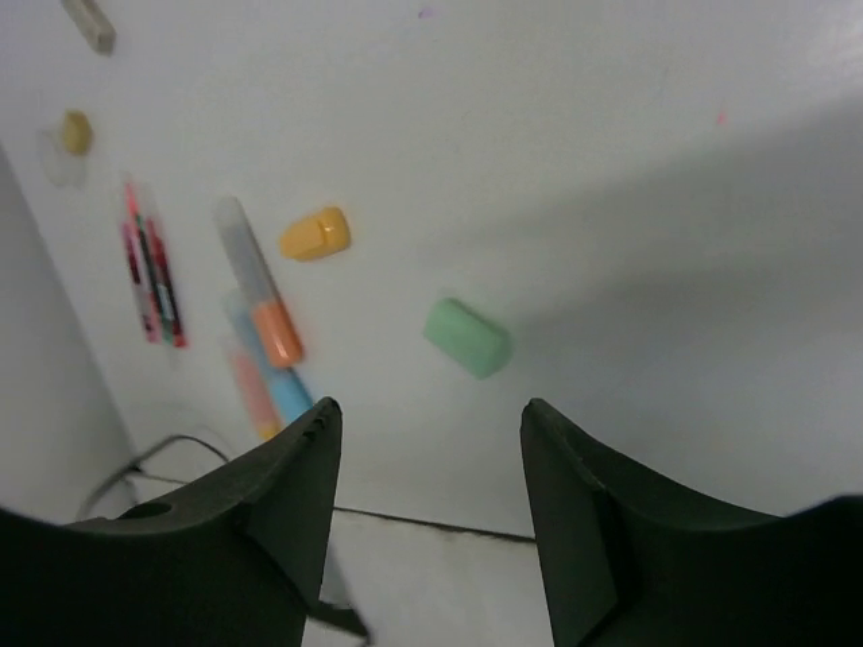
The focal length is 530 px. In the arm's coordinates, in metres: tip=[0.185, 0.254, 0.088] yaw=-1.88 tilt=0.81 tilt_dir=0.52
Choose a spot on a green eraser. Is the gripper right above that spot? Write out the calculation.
Green eraser: pixel (472, 340)
Spot straight below the gripper: (580, 319)
Offset right in the image ≈ -0.046 m
Offset up in the image ≈ -0.017 m
Image right, in the arm's axes = (cos(yaw), sin(yaw)) = (cos(-1.88), sin(-1.88)) = (-0.304, -0.953)
Image up, in the arm's axes = (-sin(yaw), cos(yaw)) = (0.953, -0.304)
Move = offset right · image right + offset up · image up = -0.046 · (-0.304, -0.953) + (-0.017) · (0.953, -0.304) = (-0.002, 0.049) m
Target = tip + move = (0.185, 0.254) + (-0.002, 0.049) = (0.183, 0.303) m
Length of the move = √((-0.002)² + 0.049²) = 0.049 m
Lined up (within 0.02 m)? 0.049 ≥ 0.02, so no
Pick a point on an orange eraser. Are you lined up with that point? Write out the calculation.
Orange eraser: pixel (321, 235)
Spot straight below the gripper: (580, 319)
Offset right in the image ≈ -0.141 m
Offset up in the image ≈ 0.024 m
Image right, in the arm's axes = (cos(yaw), sin(yaw)) = (cos(-1.88), sin(-1.88)) = (-0.304, -0.953)
Image up, in the arm's axes = (-sin(yaw), cos(yaw)) = (0.953, -0.304)
Move = offset right · image right + offset up · image up = -0.141 · (-0.304, -0.953) + 0.024 · (0.953, -0.304) = (0.066, 0.127) m
Target = tip + move = (0.185, 0.254) + (0.066, 0.127) = (0.251, 0.381) m
Length of the move = √(0.066² + 0.127²) = 0.143 m
Lined up (within 0.02 m)? 0.143 ≥ 0.02, so no
